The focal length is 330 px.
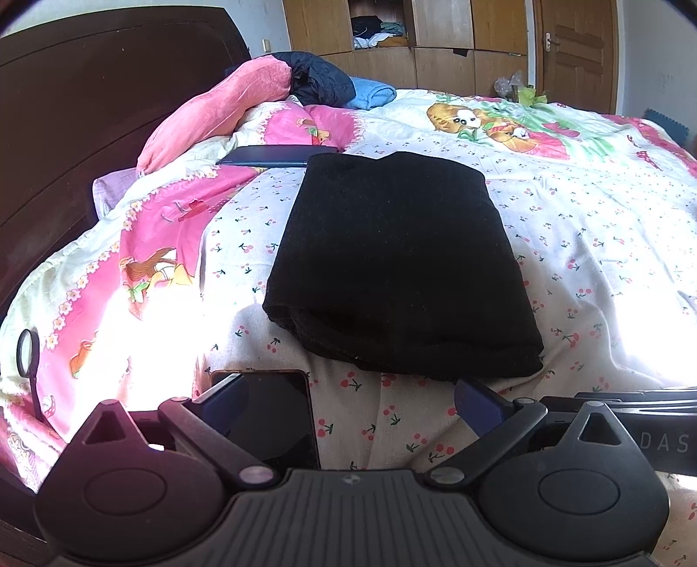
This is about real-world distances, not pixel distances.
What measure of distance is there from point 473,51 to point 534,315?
7.407 feet

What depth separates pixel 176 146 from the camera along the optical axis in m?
0.520

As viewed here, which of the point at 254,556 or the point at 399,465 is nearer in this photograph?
the point at 254,556

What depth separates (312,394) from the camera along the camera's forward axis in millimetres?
241

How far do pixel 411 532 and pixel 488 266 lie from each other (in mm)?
230

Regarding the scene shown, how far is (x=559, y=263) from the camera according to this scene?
0.283 m

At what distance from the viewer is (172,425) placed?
75mm

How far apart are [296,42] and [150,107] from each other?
5.610 ft

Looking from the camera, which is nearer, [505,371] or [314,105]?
[505,371]

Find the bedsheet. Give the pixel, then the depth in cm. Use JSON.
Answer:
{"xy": [588, 244], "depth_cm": 27.8}

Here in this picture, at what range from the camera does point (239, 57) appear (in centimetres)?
100.7

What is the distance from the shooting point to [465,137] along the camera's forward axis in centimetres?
64.1

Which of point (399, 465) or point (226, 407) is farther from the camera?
point (399, 465)

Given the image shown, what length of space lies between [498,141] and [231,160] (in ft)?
1.860

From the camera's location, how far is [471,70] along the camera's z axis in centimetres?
167.3

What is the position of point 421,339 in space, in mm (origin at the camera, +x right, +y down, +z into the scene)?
(47, 25, 207)

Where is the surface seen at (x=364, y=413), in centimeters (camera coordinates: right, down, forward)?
(1.1, 8.0, 22.4)

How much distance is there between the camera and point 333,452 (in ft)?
0.702
